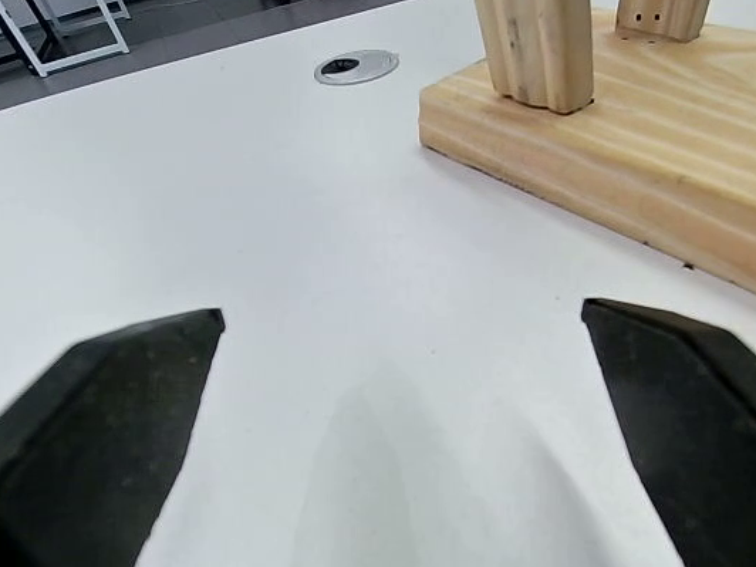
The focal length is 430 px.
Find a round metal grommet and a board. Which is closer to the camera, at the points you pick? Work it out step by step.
Round metal grommet: at (364, 64), depth: about 32.9 cm
Board: at (687, 157), depth: about 14.9 cm
Depths: 14.9 < 32.9
Answer: board
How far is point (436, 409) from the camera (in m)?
0.132
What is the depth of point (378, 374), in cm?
14.4
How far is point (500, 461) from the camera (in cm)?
11.9
